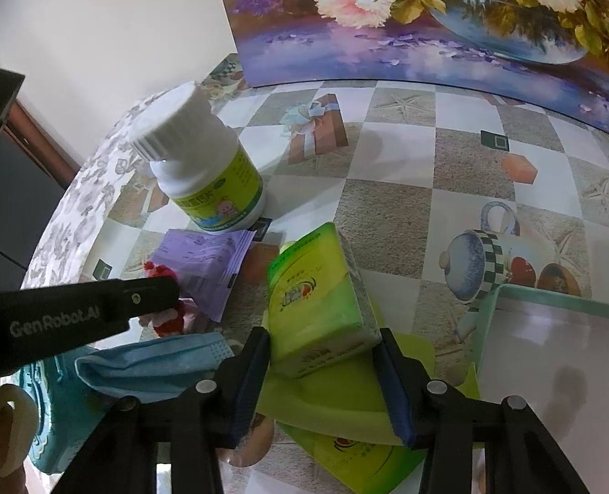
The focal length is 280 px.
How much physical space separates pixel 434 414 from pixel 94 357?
15.6cm

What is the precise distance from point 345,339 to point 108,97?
32.59 inches

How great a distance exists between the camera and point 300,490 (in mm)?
108

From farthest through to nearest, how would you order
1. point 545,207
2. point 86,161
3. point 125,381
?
point 86,161 → point 545,207 → point 125,381

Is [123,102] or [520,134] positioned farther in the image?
[123,102]

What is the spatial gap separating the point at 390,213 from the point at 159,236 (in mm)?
196

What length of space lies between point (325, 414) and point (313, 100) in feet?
0.91

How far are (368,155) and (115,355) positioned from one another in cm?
21.7

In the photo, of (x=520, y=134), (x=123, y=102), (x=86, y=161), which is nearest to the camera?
(x=520, y=134)

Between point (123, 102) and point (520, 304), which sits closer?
point (520, 304)

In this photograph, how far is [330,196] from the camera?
0.638 feet

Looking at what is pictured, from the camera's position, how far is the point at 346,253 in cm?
12.9

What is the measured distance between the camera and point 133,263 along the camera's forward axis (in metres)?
0.23

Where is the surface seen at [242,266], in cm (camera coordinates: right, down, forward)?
(-4.3, 1.3, 18.7)

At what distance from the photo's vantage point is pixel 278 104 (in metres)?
0.28

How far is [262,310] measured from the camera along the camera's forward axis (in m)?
0.17

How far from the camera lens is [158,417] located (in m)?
0.06

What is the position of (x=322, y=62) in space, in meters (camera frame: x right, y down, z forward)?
(0.018, -0.208, 0.262)

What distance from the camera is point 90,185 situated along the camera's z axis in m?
0.36

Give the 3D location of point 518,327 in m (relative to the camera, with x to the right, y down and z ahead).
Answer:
(0.115, 0.042, 0.113)

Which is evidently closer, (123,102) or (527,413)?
(527,413)

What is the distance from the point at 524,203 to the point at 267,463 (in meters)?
0.23

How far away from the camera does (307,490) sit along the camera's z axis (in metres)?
0.11
